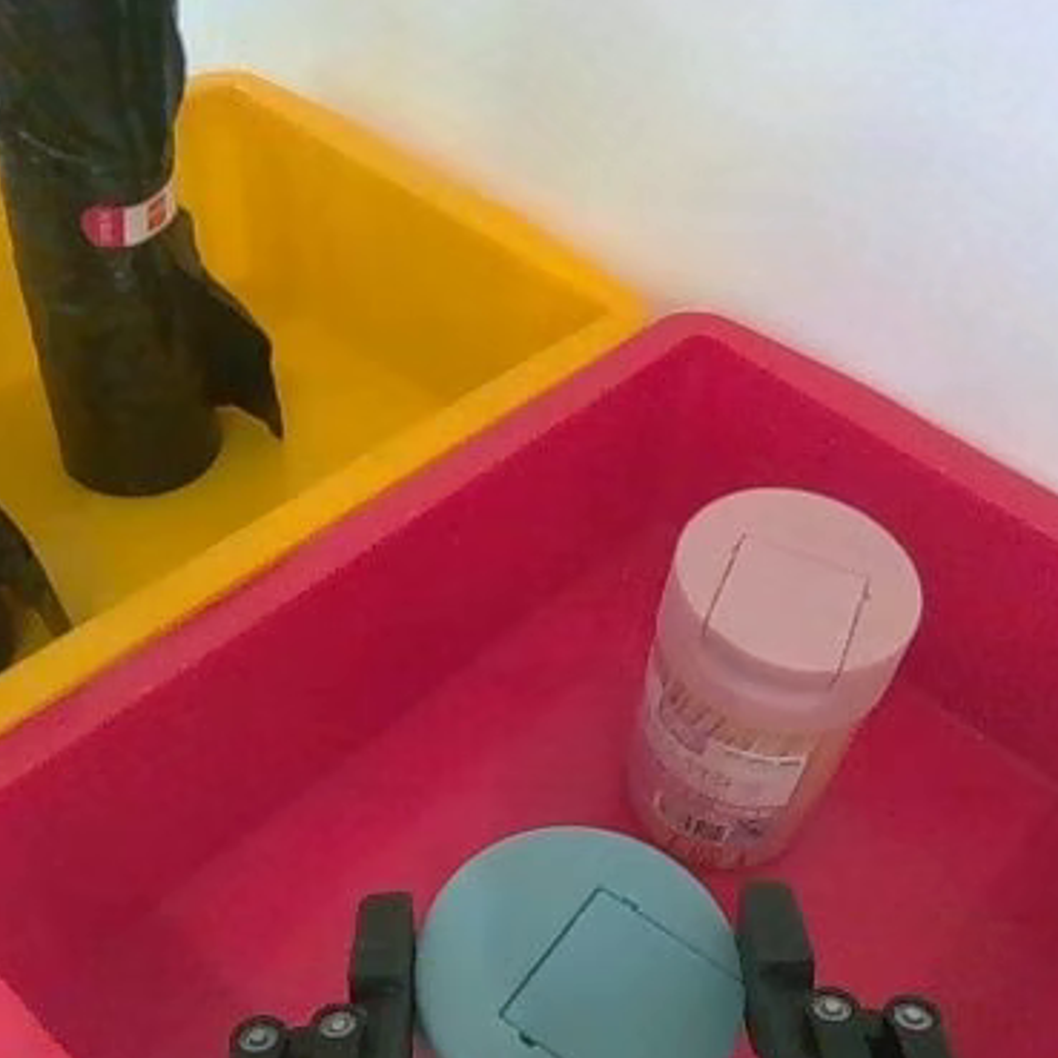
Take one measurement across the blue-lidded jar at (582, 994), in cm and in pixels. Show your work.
True size ~ 4.5 cm
Edge pixels: (417, 994), (744, 994)
Size in the image = 744 - 417 = 327 px
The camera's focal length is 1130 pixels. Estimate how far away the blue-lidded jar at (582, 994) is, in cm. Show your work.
Distance = focal length * true size / size in the image = 1130 * 4.5 / 327 = 15.6 cm
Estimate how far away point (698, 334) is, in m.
0.289
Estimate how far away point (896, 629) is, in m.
0.213
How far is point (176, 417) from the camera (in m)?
0.311
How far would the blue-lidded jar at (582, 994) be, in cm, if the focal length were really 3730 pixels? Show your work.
Distance = focal length * true size / size in the image = 3730 * 4.5 / 327 = 51.3 cm
